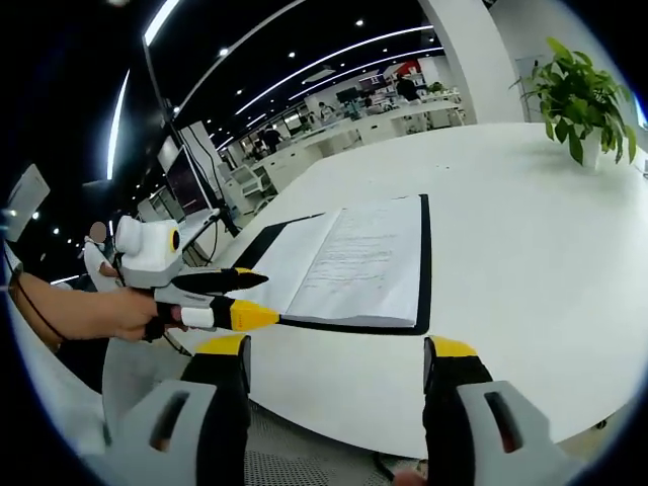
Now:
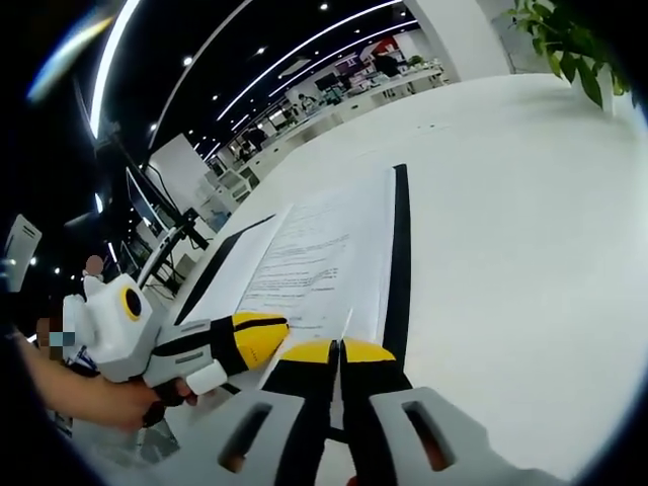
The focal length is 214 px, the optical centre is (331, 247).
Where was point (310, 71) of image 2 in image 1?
[332, 81]
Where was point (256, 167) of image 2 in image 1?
[271, 168]
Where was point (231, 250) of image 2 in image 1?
[276, 237]
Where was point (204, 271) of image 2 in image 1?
[245, 251]
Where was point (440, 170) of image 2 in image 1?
[450, 202]
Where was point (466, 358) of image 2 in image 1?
[461, 292]
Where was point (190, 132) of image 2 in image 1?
[208, 121]
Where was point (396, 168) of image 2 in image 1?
[421, 196]
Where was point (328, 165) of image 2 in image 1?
[363, 182]
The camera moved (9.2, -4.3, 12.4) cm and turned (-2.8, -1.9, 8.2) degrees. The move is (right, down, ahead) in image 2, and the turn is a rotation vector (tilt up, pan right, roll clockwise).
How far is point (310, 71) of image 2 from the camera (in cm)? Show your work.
In image 1: (332, 81)
Lens distortion: too large to triangulate
Depth ≈ 458.4 cm
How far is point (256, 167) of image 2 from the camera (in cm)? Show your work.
In image 1: (271, 168)
Lens distortion: too large to triangulate
Depth ≈ 262.5 cm
